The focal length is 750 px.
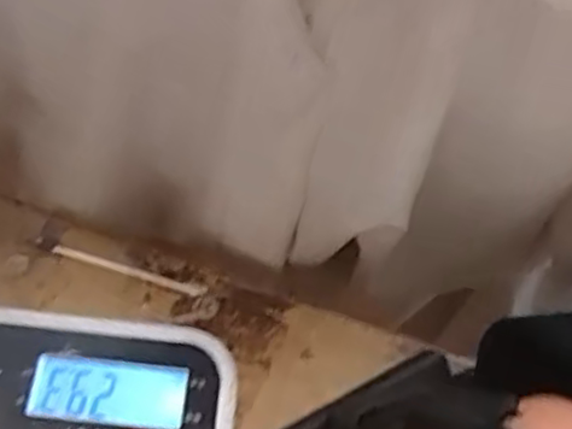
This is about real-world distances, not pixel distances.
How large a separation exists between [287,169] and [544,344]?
10.3cm

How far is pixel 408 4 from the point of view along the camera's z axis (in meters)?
0.226

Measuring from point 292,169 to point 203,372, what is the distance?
0.258 ft

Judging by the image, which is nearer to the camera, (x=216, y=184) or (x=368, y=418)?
(x=368, y=418)

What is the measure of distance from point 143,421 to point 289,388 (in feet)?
0.188

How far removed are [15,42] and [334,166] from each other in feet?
0.424

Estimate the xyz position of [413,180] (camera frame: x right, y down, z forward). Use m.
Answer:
(0.044, -0.012, 0.261)

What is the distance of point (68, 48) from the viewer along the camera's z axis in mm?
270

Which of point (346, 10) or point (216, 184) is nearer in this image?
point (346, 10)

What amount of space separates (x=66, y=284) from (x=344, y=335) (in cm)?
11.1

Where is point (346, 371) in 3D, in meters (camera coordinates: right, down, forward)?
(0.023, 0.059, 0.290)

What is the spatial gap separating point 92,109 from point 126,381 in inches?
4.06

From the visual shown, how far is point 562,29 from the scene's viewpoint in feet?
0.766

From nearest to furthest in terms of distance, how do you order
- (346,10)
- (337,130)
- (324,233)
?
(346,10)
(337,130)
(324,233)

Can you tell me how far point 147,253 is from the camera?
305 mm

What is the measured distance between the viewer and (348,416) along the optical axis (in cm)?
24.1

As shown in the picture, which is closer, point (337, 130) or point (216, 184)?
point (337, 130)

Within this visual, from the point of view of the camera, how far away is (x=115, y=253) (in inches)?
12.03

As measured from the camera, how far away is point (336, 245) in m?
0.290

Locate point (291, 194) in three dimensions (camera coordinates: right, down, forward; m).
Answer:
(0.002, -0.007, 0.279)

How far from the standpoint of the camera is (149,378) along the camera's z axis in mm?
266

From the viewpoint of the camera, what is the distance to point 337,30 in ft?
0.774

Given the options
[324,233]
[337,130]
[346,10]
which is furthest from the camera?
[324,233]
